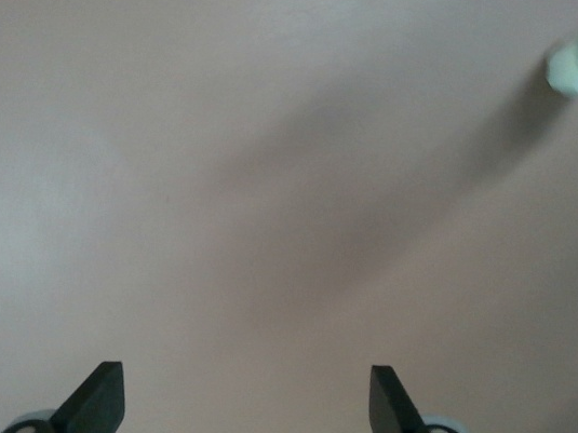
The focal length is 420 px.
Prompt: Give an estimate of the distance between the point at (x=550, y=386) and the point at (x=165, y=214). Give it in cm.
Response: I'd say 64.8cm.

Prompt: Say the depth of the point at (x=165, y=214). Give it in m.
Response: 0.453m from the camera.

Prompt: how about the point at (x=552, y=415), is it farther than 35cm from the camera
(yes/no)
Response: yes

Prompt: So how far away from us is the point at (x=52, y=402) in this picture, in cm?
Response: I'd estimate 45.2cm.

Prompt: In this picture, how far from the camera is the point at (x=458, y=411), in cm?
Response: Estimated at 62.0cm.

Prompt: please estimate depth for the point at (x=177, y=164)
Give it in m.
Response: About 0.447m.

